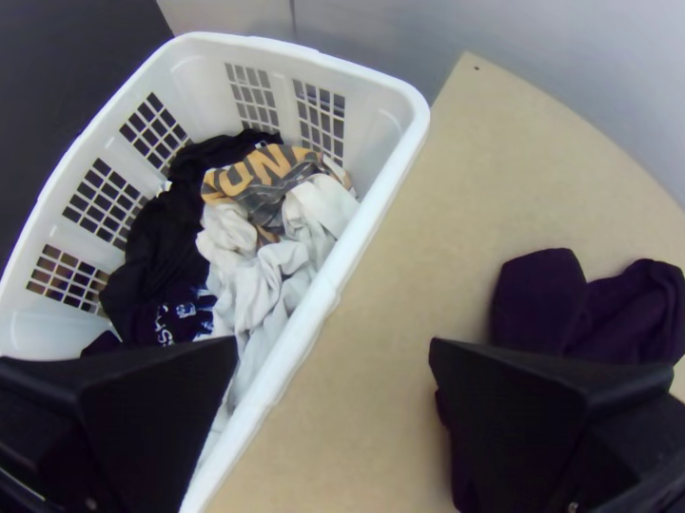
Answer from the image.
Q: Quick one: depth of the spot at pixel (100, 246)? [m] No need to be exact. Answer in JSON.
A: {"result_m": 0.42}
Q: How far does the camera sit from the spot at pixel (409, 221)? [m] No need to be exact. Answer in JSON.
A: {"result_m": 0.28}
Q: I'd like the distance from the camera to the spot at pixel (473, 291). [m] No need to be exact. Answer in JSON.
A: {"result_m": 0.26}
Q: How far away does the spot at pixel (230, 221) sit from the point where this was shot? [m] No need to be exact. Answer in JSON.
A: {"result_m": 0.46}
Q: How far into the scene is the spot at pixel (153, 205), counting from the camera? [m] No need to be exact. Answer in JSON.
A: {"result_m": 0.47}
